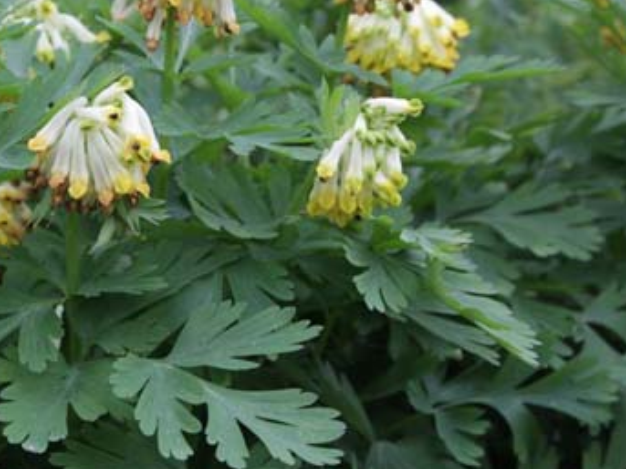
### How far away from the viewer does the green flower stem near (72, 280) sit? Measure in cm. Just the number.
49.1

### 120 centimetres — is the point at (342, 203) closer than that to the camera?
yes

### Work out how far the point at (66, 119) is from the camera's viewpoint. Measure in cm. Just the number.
47.0

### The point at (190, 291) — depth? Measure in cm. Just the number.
50.4

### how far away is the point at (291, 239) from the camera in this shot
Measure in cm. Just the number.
51.1

